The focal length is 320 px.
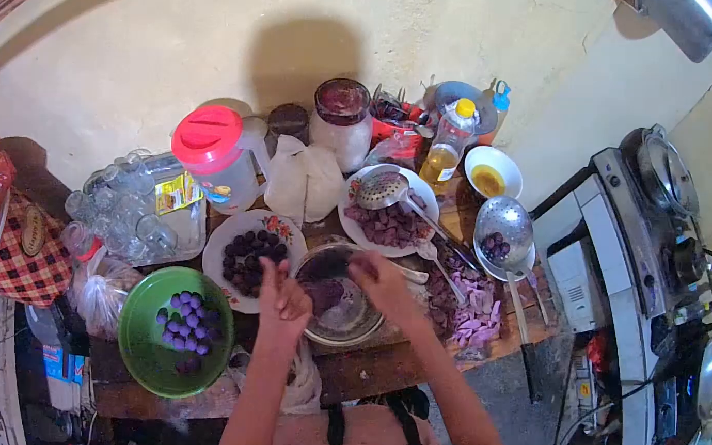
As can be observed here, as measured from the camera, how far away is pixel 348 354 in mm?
544

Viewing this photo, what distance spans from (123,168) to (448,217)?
770 millimetres

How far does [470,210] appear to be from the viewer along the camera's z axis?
28.67 inches

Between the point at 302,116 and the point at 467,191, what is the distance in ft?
1.386

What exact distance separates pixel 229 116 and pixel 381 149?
336 mm

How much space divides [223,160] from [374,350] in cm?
43.5

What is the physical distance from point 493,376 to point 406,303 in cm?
114.8

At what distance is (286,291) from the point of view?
40.9cm

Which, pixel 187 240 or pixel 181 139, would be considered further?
pixel 187 240

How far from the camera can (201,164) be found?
19.17 inches

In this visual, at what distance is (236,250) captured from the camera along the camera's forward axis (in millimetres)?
604

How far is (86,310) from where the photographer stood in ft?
1.449

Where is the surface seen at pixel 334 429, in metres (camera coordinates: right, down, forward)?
(-0.025, 0.298, 0.389)

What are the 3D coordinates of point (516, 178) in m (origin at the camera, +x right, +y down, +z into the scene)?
(0.390, -0.110, 0.694)

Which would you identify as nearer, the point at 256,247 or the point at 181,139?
the point at 181,139

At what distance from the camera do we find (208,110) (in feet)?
1.610

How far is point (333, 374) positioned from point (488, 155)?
607 mm

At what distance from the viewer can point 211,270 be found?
571mm

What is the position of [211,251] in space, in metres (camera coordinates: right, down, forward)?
(-0.289, 0.057, 0.589)

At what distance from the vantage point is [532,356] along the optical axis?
4.325 feet
